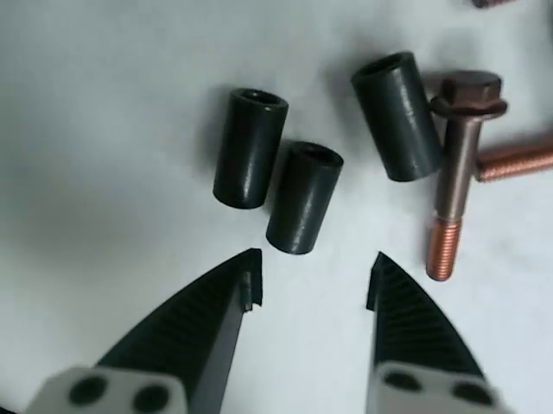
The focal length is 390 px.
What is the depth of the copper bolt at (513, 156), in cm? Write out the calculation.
Physical span ≈ 1.0 cm
Opposite edges: (511, 145), (517, 175)
Span in the image = √((517 − 511)² + (175 − 145)²) = 31 px
Distance = focal length × physical span ÷ span in the image = 390 × 1.0 ÷ 31 = 12.6 cm
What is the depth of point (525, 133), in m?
0.12
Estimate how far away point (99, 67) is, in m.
0.12
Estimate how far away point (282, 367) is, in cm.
18.2
